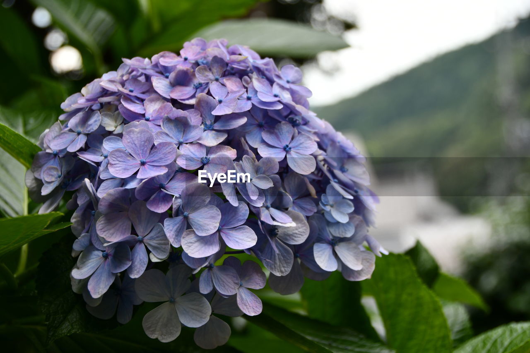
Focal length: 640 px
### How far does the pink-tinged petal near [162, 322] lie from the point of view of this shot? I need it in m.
about 0.297 m

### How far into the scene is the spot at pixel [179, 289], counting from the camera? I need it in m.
about 0.298 m

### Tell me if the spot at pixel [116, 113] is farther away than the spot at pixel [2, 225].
yep

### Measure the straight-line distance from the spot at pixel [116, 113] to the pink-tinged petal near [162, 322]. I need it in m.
about 0.112 m

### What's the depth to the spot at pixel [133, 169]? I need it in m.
about 0.304 m

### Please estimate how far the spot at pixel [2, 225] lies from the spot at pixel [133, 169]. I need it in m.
about 0.063 m

